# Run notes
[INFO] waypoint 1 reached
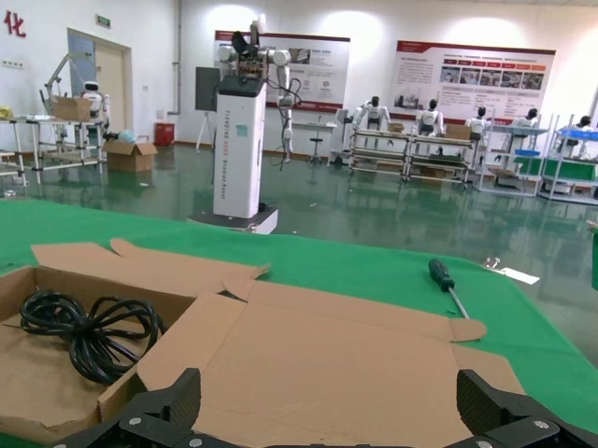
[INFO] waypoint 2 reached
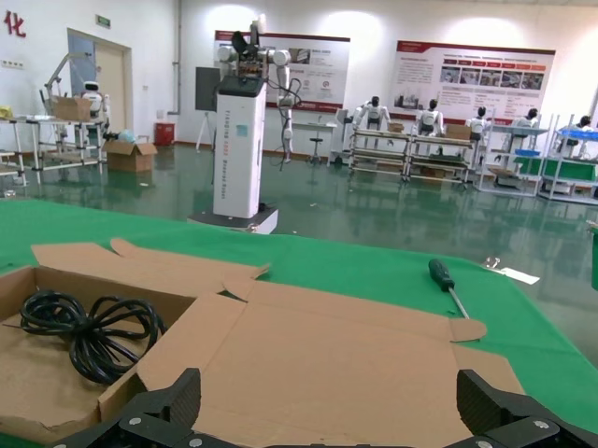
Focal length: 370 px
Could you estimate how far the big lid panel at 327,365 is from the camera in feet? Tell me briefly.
Around 1.1ft.

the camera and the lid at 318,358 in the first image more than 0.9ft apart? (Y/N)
Y

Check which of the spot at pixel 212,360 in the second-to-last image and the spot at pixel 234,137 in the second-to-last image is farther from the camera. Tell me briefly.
The spot at pixel 234,137 in the second-to-last image is the farther one.

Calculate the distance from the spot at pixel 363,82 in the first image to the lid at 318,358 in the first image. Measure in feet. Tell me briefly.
About 21.8ft.

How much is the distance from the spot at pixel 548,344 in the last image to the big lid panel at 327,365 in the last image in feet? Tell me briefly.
I'd say 1.1ft.

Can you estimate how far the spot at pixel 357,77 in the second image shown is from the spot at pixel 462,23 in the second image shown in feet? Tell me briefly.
It comes to 6.1ft.

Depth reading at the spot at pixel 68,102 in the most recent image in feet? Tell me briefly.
That's 14.7ft.

